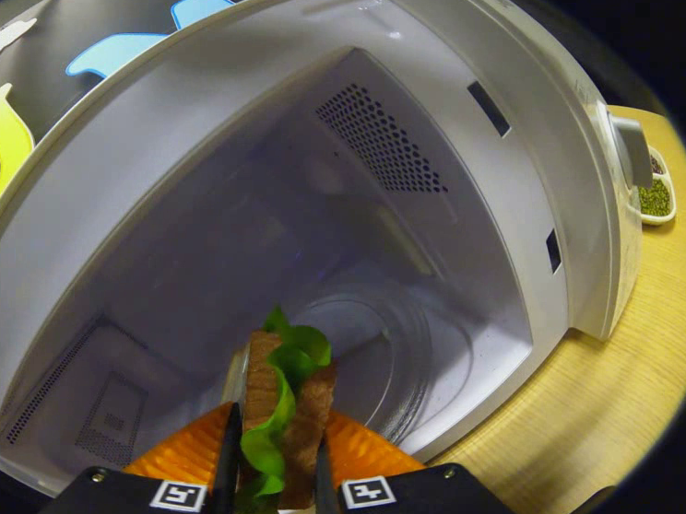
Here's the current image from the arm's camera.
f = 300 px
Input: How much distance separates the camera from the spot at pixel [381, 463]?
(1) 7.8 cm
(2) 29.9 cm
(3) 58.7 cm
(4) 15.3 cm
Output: 1
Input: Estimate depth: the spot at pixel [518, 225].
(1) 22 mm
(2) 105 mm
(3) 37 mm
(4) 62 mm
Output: 2
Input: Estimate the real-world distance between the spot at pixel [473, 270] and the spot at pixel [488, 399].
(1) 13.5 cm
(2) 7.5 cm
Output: 2
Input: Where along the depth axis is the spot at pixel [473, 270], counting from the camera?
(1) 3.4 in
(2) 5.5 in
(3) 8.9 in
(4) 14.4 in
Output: 2
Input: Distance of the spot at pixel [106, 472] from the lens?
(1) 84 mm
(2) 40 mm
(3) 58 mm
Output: 2
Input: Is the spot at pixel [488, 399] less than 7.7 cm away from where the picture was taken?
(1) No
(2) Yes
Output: 1
